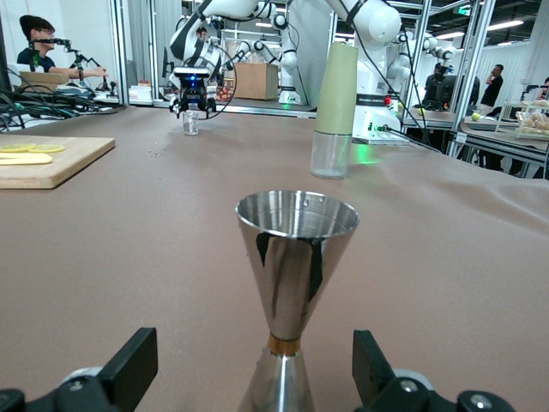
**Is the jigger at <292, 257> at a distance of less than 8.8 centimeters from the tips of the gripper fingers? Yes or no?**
Yes.

